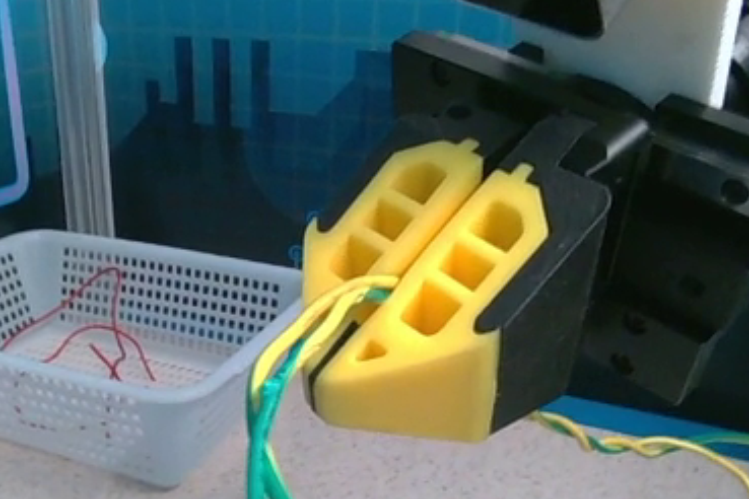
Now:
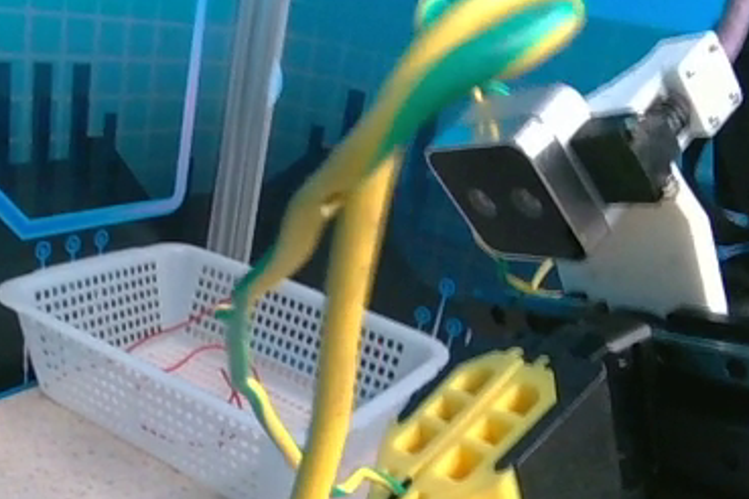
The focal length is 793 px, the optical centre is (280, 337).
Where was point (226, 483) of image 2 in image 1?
[120, 461]
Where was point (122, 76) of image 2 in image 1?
out of view
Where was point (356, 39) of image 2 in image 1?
out of view
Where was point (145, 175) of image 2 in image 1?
out of view
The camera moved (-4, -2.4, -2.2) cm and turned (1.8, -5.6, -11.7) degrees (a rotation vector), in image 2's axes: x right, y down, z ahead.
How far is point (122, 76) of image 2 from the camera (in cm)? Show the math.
Match in image 1: out of view, so can't triangulate
Depth ≈ 74.6 cm
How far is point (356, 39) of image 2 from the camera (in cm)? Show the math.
Match in image 1: out of view, so can't triangulate
Depth ≈ 80.8 cm
